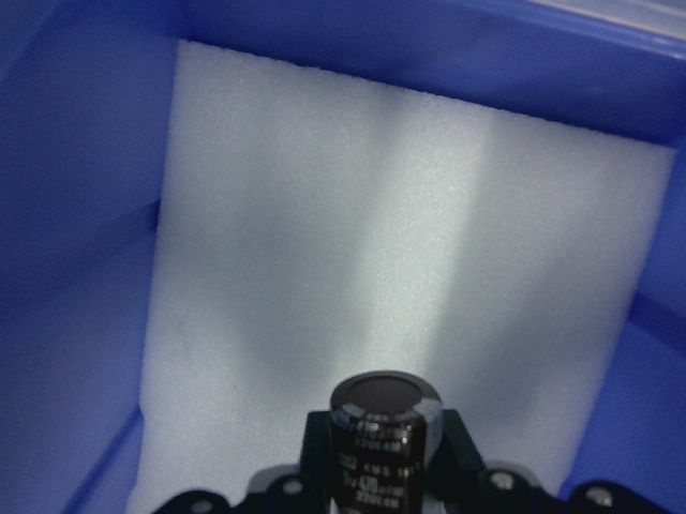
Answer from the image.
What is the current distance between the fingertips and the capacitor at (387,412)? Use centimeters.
3.5 cm away.
